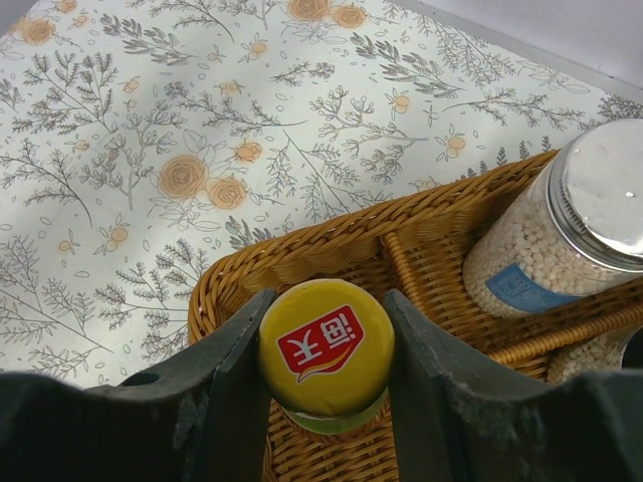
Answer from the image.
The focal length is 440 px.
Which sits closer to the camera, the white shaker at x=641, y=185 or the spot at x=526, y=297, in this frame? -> The white shaker at x=641, y=185
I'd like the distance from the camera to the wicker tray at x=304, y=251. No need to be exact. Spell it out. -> Twenty-six centimetres
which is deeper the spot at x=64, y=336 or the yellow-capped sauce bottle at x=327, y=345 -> The spot at x=64, y=336
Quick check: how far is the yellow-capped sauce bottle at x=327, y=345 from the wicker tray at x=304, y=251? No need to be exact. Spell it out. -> Sixteen centimetres
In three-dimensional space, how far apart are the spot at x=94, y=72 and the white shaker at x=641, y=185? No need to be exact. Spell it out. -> Forty-two centimetres
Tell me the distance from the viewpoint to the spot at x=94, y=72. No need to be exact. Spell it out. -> Thirty-nine centimetres
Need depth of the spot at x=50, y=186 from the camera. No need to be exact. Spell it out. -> Thirty-five centimetres
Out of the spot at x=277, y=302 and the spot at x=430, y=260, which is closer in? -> The spot at x=277, y=302
